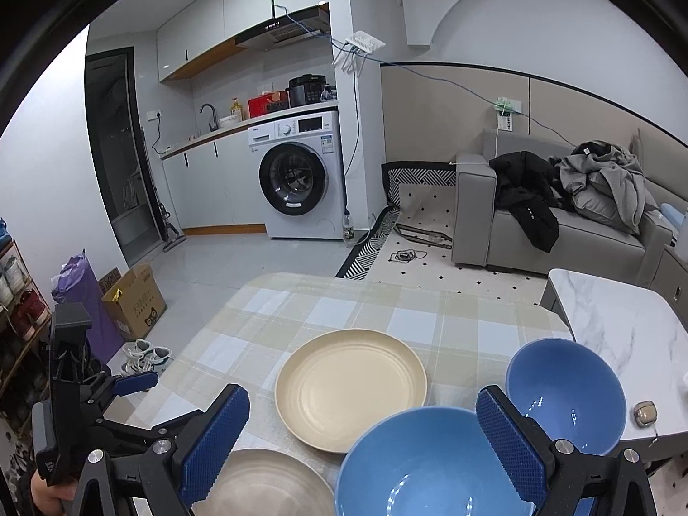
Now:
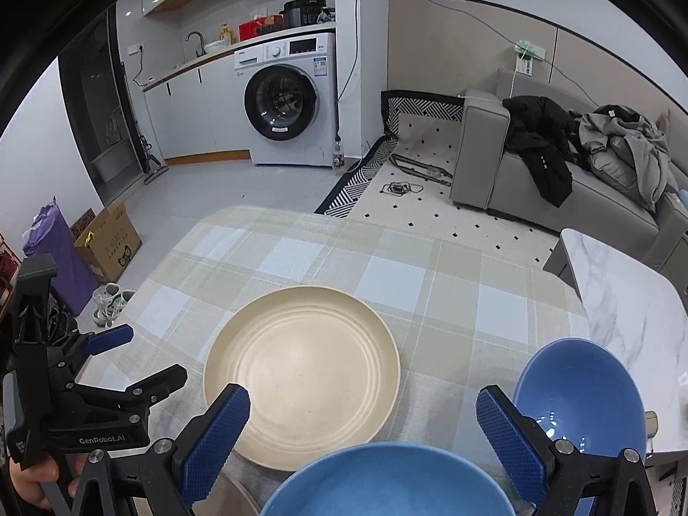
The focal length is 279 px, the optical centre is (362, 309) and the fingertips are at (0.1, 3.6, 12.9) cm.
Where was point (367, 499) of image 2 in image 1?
[411, 464]
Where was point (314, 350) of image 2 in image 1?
[361, 375]
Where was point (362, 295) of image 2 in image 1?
[392, 334]
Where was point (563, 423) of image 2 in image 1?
[560, 424]
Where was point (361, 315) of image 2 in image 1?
[394, 347]
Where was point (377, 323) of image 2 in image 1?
[407, 351]
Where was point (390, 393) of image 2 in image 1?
[420, 398]
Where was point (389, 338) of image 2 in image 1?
[416, 361]
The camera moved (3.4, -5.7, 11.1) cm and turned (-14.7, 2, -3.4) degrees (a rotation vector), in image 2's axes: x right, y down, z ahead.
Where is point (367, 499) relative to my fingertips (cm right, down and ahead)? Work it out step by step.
Match in image 1: (411, 464)
Lens distortion: too large to triangulate
Estimated depth ≈ 19.6 cm
Right of the camera ≈ 0.4 cm
Down from the camera ≈ 16.1 cm
From the fingertips = (right, down, depth) - fingertips = (0.4, 16.1, 19.6) - (0.1, 3.6, 12.9) = (0.3, 12.5, 6.7) cm
If I closed now, would that point be between the fingertips? no
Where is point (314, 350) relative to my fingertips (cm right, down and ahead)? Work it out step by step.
Match in image 1: (361, 375)
Lens distortion: small
Without the rotation = (361, 375) rotated by (14.7, -2, 3.4) degrees = (350, 302)
Disparity in y = 302 - 350 = -48 px
Pixels from centre = 302 - 309 = -7 px
Depth = (focal length × move down - pixels from centre × move ahead) / disparity = (279 × (-5.7) - (-7) × 11.1) / (-48) = (-1590.3 - (-77.7)) / (-48) = -1512.6 / (-48) = 31.5 cm
Right of the camera = (x - centre x) × depth / focal length = (314 - 362) × 31.5 / 279 = -5.4 cm
Down from the camera = (y - centre y) × depth / focal length = (350 - 309) × 31.5 / 279 = 4.6 cm
From the fingertips = (right, down, depth) - fingertips = (-5.4, 4.6, 31.5) - (0.1, 3.6, 12.9) = (-5.5, 1.0, 18.6) cm
If I closed now, would that point be between the fingertips? no
